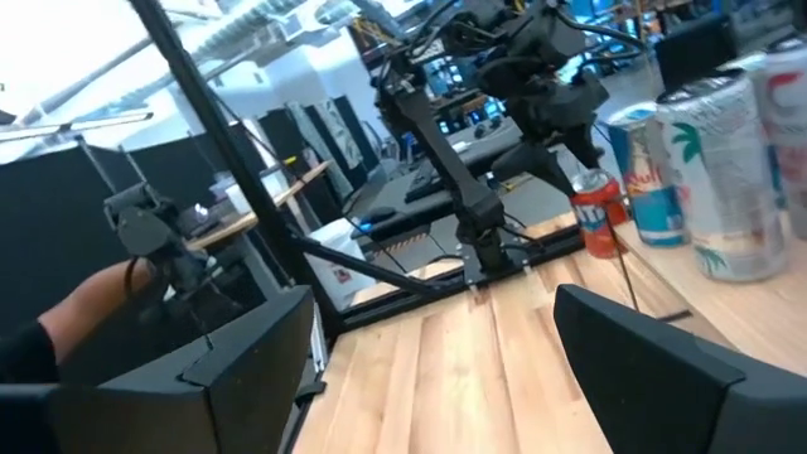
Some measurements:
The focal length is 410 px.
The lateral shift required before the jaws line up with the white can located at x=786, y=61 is 25.2 centimetres to the right.
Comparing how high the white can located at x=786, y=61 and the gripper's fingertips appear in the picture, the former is higher.
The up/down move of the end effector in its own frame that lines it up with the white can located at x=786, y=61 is 6.7 centimetres up.
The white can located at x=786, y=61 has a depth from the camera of 27.4 centimetres.
